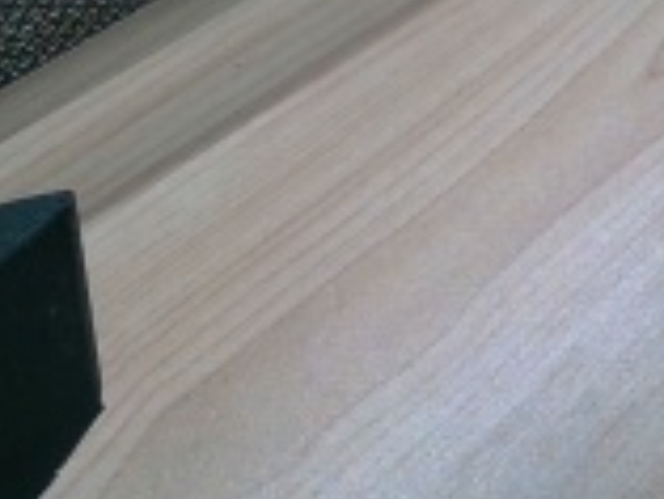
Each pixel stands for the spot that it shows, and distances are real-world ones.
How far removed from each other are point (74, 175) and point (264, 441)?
77 mm

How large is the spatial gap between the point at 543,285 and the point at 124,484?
2.77 inches

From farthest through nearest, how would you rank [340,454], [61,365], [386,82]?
1. [386,82]
2. [340,454]
3. [61,365]

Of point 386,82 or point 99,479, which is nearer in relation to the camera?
point 99,479

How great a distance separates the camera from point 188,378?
0.152 m

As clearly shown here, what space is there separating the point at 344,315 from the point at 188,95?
0.070 metres

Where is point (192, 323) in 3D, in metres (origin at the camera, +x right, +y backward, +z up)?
(-0.023, -0.159, -0.012)

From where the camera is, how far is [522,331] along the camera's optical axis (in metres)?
0.142

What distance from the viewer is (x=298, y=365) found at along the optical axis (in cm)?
14.9

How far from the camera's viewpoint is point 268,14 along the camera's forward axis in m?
0.210

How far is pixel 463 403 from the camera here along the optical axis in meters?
0.137

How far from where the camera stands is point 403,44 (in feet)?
0.634

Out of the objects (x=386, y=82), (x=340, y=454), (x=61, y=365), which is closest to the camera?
(x=61, y=365)

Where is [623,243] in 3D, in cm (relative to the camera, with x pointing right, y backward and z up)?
(4.8, -14.8, 0.1)

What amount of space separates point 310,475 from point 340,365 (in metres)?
0.018

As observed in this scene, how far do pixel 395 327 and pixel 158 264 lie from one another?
47 millimetres

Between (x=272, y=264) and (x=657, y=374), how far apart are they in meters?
0.068

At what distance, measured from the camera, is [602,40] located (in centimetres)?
18.0

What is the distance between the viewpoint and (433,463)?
13.3 centimetres

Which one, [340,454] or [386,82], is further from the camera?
[386,82]

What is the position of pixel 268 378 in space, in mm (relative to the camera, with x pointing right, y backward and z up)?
(-9, -149, -20)

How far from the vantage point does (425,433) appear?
13.6cm
